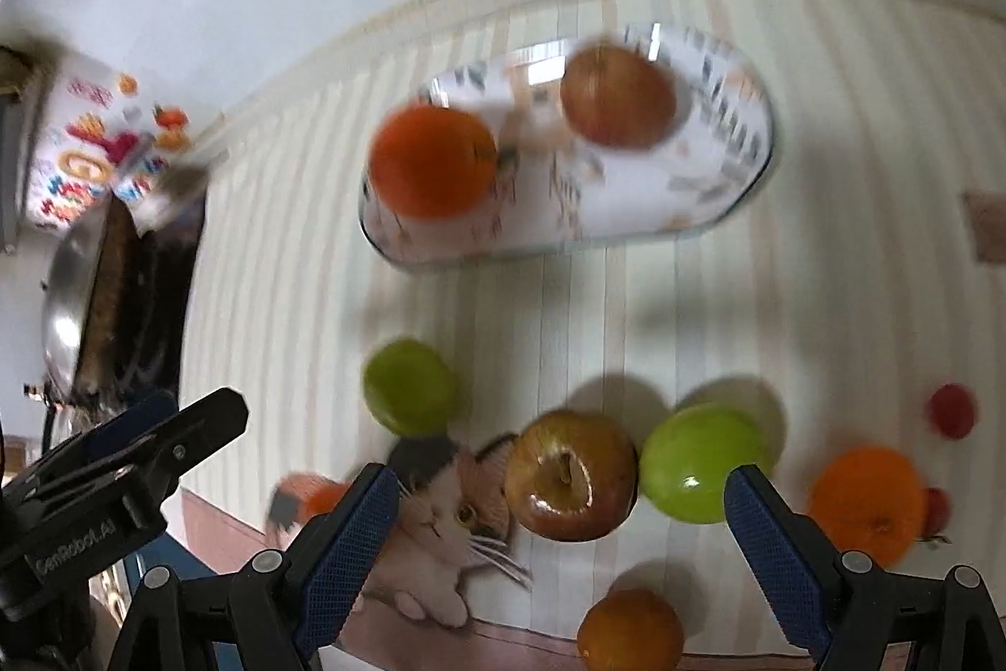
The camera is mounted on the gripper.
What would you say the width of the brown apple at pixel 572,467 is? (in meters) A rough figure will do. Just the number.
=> 0.06
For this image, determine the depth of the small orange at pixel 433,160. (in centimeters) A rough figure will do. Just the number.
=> 22
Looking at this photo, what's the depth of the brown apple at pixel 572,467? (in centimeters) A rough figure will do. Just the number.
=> 19
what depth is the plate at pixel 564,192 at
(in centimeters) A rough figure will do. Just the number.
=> 26
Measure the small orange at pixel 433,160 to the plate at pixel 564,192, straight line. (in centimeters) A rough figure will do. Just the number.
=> 8
